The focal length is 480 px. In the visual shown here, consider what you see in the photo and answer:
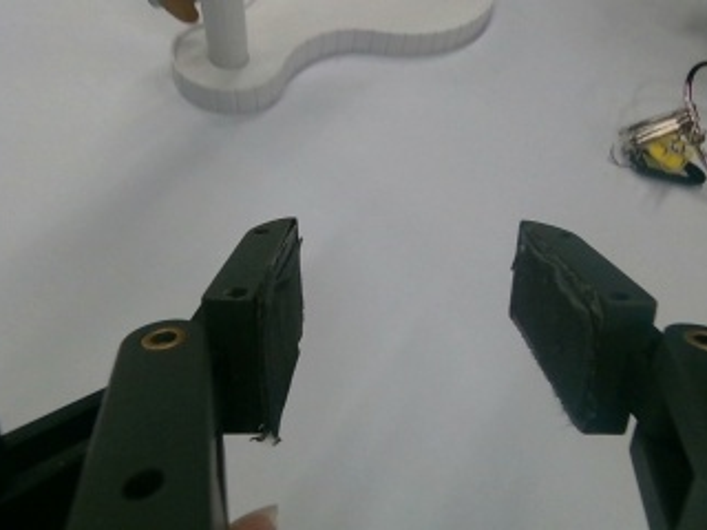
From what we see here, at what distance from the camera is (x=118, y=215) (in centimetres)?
21.4

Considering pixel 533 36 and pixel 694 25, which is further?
pixel 694 25

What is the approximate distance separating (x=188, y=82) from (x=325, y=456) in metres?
0.19

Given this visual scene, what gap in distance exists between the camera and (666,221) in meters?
0.25

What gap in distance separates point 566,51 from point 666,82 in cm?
7.4

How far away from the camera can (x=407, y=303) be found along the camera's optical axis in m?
0.21

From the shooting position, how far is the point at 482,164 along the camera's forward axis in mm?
258

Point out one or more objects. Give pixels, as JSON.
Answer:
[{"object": "keys", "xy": [705, 151]}]

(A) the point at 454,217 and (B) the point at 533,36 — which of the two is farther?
(B) the point at 533,36

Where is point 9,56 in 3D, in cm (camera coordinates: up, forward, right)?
(10.7, 25.3, -17.5)

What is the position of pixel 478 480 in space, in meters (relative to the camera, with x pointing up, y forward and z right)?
(-0.081, 0.177, 0.047)

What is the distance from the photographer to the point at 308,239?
0.22 m

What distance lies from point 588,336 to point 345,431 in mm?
122

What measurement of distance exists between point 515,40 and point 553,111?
6.6 cm

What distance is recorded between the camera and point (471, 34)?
12.03 inches

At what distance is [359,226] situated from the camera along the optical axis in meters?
0.23

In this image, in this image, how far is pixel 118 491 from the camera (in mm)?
50

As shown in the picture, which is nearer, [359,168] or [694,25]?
[359,168]
